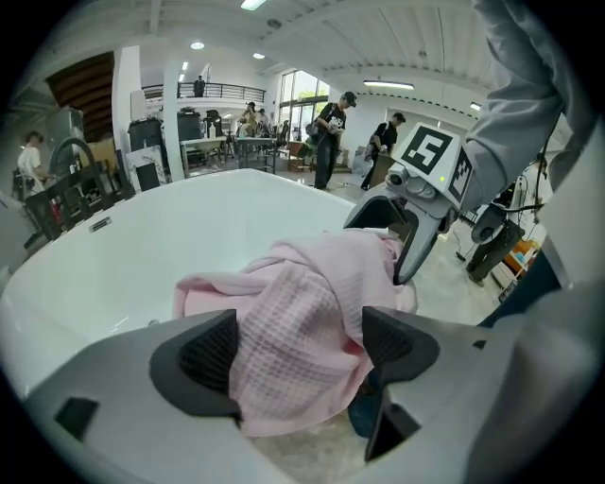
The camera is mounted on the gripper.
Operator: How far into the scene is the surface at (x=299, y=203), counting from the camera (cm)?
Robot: ~50.6 cm
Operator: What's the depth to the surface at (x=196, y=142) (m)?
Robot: ~1.570 m
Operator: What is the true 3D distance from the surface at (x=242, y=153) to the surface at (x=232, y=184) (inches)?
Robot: ~97.1 in
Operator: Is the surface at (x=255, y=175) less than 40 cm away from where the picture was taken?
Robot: no
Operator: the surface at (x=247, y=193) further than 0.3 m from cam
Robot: yes
